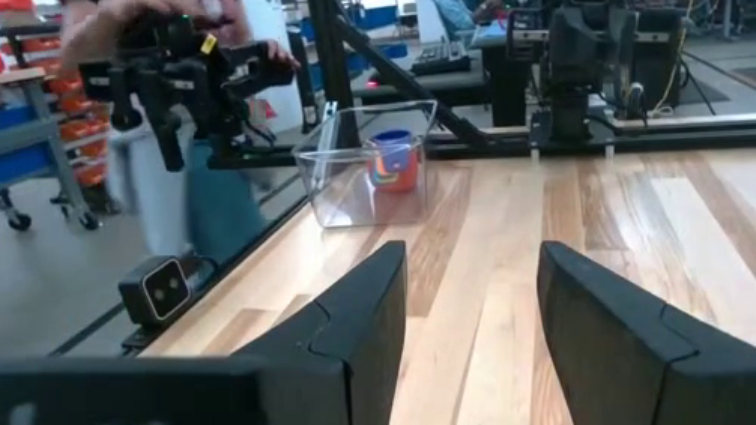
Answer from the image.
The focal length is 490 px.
How far do I shift left or right to line up with the basket seen at (359, 155) (cm)? Left 8.8 cm
Tell me how much farther the gripper must advance to line up with the basket seen at (359, 155). (Unit: cm) 42.5 cm
